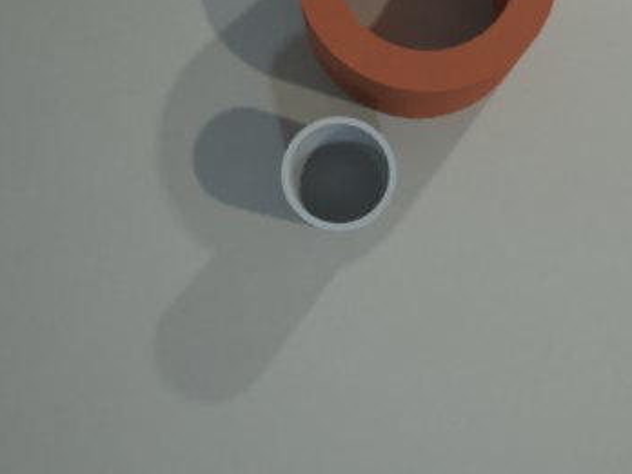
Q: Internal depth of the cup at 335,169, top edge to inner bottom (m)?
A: 0.042 m
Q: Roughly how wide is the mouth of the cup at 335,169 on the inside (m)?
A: 0.041 m
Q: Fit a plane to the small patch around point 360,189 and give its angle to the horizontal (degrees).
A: 0°
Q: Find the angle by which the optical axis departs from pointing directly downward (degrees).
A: 5°
